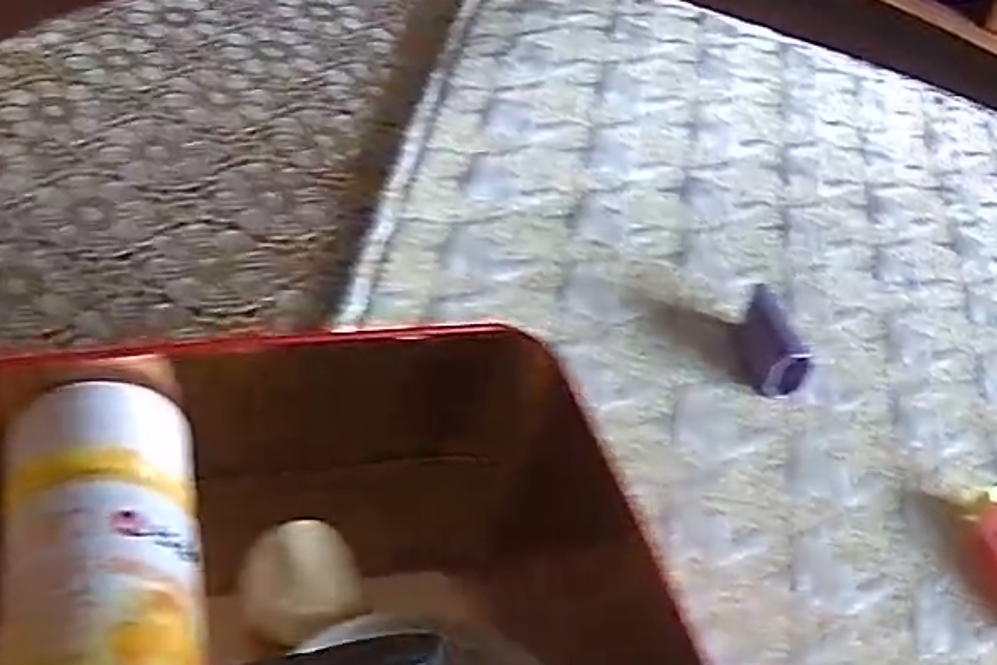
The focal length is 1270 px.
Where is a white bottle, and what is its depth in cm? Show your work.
Location: (98, 480)
Endpoints: (0, 583), (202, 589)
Apparent size = √((202 - 0)² + (589 - 583)²) = 202 px
Real size ≈ 4.5 cm
Distance from the camera = focal length · real size / apparent size = 1270 · 4.5 / 202 = 28.3 cm
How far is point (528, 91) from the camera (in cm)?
51.2
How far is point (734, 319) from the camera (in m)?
0.443
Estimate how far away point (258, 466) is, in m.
0.348
